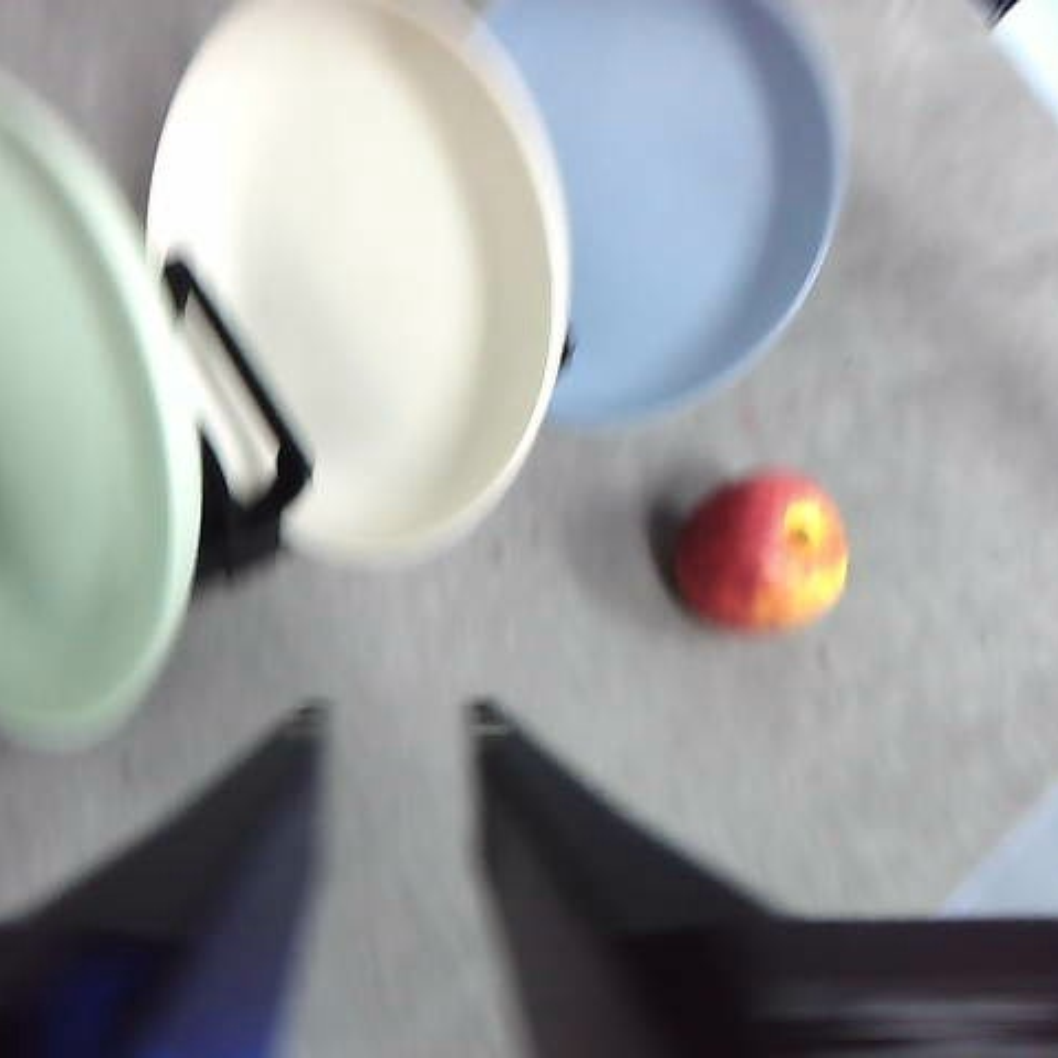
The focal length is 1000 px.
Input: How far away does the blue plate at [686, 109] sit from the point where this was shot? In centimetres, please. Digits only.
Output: 44
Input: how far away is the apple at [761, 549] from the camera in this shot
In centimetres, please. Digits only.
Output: 46
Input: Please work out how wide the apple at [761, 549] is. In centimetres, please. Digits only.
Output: 8
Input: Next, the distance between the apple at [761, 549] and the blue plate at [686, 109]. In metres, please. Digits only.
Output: 0.20
